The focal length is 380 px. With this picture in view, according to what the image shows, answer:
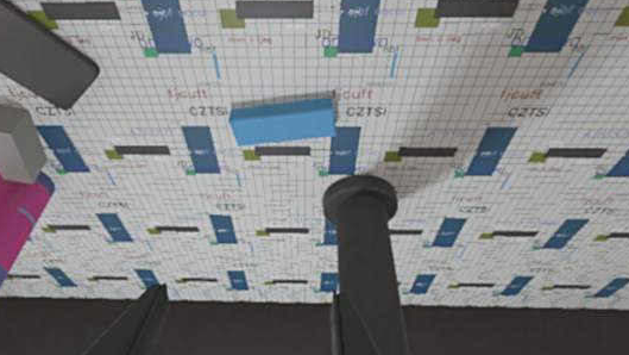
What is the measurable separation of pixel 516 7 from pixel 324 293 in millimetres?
521

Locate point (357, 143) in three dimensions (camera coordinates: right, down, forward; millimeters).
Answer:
(44, -35, 406)

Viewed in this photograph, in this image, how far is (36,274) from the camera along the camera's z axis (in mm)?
628

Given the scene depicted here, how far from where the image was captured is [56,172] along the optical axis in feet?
1.427

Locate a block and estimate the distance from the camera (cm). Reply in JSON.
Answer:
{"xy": [283, 122], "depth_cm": 35.7}

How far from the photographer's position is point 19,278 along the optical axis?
2.093 feet

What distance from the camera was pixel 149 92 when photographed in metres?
0.353

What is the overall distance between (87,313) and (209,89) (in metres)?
0.673

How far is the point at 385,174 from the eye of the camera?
442 mm

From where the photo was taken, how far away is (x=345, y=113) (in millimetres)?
376

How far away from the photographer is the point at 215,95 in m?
0.357

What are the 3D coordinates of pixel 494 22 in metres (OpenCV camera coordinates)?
(0.140, -0.121, 0.309)

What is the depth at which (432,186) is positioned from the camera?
45.9 centimetres

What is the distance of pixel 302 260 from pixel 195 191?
211 millimetres
